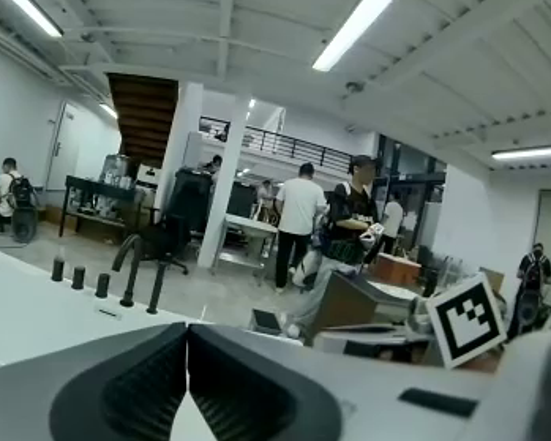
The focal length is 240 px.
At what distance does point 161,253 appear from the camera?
287.8cm

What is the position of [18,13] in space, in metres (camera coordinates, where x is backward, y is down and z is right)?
(-1.201, -2.792, -2.977)

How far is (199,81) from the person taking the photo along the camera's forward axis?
314.6 centimetres

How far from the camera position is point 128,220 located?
2976mm

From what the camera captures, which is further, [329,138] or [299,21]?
[329,138]

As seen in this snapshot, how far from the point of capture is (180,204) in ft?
9.59

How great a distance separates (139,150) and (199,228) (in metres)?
2.69

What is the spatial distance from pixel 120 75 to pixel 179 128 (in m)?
1.52

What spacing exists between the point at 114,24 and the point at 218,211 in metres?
2.92

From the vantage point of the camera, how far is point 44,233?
2214mm

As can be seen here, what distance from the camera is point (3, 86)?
169.9cm

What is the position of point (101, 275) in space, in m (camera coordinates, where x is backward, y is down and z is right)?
(-0.694, 0.216, -0.606)

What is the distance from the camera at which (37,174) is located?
3.08 metres

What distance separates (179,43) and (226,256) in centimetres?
304.3

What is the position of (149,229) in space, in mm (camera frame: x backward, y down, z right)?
(-2644, 133, -1524)

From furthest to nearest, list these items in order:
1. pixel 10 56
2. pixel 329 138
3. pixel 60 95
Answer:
pixel 329 138 > pixel 60 95 > pixel 10 56

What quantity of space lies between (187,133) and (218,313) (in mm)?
3528

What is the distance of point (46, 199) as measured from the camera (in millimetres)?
3192

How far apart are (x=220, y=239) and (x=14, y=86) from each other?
4250 mm

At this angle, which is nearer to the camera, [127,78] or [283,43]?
[283,43]

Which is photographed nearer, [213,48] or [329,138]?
[213,48]

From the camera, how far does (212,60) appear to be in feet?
9.81

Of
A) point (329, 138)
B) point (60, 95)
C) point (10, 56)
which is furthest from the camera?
point (329, 138)
